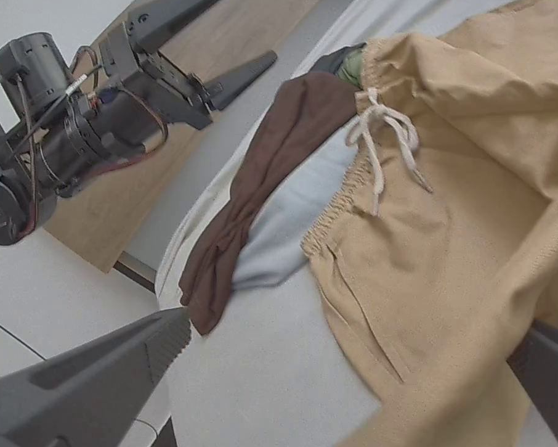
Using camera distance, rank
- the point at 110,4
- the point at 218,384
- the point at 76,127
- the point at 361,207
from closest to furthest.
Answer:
the point at 76,127 → the point at 361,207 → the point at 218,384 → the point at 110,4

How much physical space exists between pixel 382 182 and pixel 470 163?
7.7cm

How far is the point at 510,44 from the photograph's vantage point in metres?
0.21

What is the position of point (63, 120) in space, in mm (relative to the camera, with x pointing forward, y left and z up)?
(212, 164, 68)

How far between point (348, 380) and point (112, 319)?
88.5 centimetres

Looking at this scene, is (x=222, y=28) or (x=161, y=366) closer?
(x=161, y=366)

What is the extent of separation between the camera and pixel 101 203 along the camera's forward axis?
0.80m

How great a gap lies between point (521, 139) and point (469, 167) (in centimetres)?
5.7

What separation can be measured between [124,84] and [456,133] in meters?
0.23

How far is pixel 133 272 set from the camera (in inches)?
33.45

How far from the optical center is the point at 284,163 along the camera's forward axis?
0.43 m

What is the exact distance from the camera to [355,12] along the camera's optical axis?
712 mm

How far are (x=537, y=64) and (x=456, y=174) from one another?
0.11 meters

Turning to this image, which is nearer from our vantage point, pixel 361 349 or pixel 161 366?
pixel 161 366

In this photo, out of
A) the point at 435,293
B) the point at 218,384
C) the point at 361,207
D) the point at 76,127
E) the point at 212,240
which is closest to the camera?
the point at 435,293

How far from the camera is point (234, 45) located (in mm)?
812

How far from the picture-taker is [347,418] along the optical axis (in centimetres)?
19.7

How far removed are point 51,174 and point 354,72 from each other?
358 millimetres

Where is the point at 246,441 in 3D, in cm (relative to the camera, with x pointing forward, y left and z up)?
(26.0, 3.3, -18.8)

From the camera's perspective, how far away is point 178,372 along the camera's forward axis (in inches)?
17.05

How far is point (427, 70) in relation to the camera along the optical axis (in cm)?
20.0

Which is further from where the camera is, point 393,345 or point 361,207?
point 361,207

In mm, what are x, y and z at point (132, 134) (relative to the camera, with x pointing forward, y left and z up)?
(224, 110, 61)
